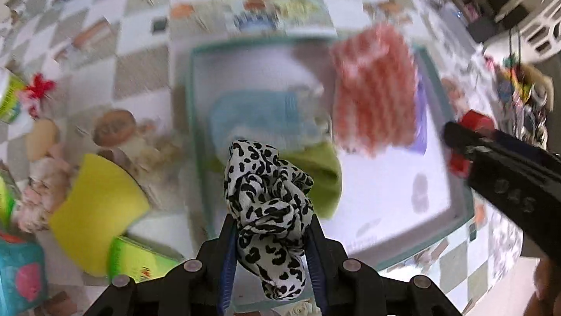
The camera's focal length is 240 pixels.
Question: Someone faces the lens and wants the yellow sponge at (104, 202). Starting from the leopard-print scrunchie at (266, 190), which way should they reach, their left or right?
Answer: right

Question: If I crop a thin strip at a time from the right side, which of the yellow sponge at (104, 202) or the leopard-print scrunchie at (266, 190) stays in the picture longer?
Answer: the yellow sponge

